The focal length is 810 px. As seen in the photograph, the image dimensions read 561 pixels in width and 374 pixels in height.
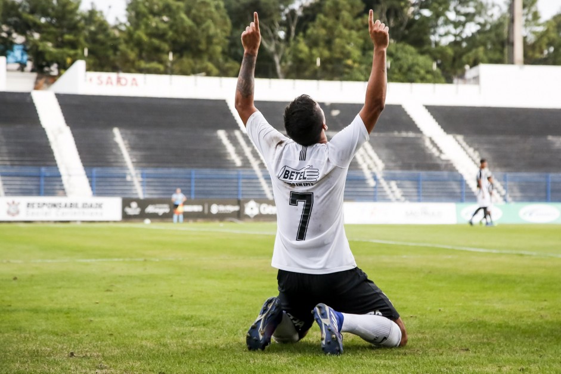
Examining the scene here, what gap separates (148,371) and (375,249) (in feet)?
39.6

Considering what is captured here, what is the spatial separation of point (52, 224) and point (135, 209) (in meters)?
4.43

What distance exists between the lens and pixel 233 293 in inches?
352

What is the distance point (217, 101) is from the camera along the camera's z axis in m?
52.4

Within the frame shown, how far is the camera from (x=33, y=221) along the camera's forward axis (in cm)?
3369

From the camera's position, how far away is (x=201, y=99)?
172 feet

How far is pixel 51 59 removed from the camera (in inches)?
2584

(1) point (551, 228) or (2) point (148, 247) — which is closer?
(2) point (148, 247)

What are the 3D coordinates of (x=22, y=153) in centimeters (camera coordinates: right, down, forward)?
(-1284, -166, 4028)

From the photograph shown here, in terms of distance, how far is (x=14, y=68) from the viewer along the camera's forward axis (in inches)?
2766

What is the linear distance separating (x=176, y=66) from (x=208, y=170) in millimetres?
30711

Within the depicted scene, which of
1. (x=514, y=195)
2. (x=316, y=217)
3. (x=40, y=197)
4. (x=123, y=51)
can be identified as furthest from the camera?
(x=123, y=51)

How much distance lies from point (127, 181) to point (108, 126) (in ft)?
24.7

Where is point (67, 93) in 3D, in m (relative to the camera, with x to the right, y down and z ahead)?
(-13.18, -5.80, 50.16)

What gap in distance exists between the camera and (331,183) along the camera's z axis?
202 inches

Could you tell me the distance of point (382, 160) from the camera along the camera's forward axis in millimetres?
44344

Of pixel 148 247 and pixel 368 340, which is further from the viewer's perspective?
pixel 148 247

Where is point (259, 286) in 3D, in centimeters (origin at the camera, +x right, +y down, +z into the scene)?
(-25, 119, 970)

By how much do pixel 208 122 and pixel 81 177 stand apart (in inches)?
491

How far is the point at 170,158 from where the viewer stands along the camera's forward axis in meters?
42.8

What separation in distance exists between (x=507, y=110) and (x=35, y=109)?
30609 millimetres

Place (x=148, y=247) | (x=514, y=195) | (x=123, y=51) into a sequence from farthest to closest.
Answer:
(x=123, y=51)
(x=514, y=195)
(x=148, y=247)
